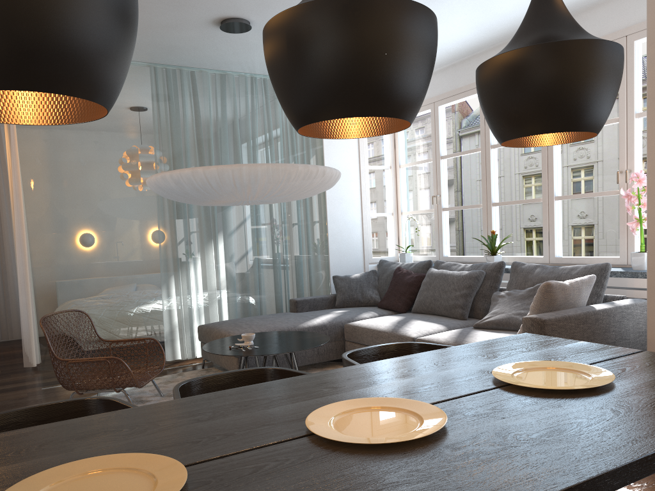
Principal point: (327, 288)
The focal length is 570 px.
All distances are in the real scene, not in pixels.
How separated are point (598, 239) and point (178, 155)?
199 ft

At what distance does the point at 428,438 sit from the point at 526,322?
6.72 ft

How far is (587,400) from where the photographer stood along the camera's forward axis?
1.53m

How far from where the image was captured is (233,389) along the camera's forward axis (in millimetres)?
1836

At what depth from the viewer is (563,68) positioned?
4.91 feet

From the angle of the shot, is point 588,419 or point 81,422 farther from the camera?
point 81,422

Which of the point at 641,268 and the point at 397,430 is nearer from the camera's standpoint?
the point at 397,430

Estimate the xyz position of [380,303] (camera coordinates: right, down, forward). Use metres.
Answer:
(0.51, 0.15, 5.42)

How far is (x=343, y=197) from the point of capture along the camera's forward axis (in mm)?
6161

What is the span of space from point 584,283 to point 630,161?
1.31 meters

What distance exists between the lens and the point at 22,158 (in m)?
4.60

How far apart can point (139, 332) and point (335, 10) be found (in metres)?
4.46

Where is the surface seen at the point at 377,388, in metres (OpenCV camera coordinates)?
(0.15, 0.31, 1.76)

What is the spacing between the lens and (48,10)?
858 millimetres

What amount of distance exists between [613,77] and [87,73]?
134cm

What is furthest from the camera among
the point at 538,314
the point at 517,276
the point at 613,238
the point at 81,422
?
the point at 613,238

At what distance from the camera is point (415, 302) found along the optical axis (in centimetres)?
499

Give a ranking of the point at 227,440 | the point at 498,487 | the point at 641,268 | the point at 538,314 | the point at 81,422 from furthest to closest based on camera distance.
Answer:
the point at 641,268 → the point at 538,314 → the point at 81,422 → the point at 227,440 → the point at 498,487

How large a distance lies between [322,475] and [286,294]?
4.76m

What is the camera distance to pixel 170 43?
4621mm

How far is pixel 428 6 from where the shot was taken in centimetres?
413

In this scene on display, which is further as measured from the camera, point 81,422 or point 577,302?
point 577,302

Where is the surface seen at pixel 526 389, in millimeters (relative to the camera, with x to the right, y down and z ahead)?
(587, 298, 1668)
